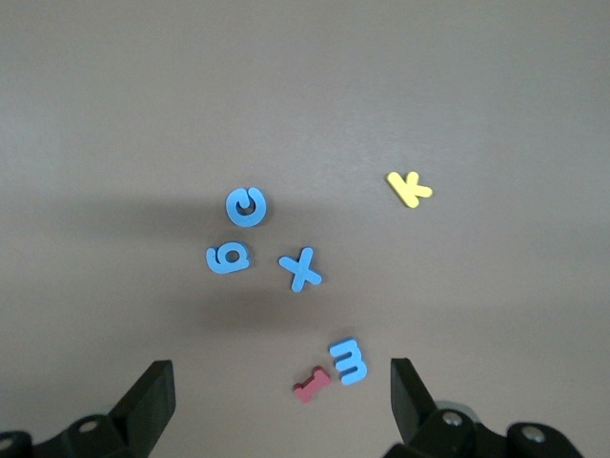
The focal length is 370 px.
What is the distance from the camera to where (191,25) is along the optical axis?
27.9cm

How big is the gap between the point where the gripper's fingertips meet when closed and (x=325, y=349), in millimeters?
158

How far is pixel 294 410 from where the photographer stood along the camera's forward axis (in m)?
0.319

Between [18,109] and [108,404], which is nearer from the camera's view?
[18,109]

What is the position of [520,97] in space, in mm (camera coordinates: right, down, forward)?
(171, -106, 291)

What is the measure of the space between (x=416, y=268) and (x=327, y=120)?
0.141 meters

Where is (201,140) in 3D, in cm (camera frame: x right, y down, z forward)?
(-8.3, -7.1, 29.0)

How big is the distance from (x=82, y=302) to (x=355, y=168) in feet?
0.820

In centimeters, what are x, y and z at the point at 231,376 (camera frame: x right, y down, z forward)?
(-6.5, 12.5, 31.4)

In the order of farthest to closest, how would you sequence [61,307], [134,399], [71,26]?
[61,307], [71,26], [134,399]

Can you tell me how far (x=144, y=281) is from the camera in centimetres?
30.2

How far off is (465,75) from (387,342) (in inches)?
8.88

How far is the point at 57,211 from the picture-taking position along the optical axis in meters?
0.293

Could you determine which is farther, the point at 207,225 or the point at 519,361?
the point at 519,361

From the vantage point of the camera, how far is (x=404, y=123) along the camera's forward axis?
29.2 cm

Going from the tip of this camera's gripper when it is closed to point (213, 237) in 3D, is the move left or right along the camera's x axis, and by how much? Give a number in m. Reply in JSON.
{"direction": "left", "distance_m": 0.065}

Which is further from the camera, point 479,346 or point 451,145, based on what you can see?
point 479,346

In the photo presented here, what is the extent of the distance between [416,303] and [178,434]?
9.25 inches

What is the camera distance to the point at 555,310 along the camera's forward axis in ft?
1.029

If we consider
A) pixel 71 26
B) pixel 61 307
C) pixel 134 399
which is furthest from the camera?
pixel 61 307

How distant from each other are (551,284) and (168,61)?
36.2 cm

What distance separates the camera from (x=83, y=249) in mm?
298

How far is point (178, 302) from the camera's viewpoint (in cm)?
30.5

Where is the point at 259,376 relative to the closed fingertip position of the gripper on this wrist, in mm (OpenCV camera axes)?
(-30, 65, 151)

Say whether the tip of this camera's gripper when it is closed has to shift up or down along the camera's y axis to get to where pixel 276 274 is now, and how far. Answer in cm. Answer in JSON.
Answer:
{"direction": "up", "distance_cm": 2.4}

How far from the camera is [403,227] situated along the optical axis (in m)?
0.302

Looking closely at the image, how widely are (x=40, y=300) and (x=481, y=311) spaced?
0.370m
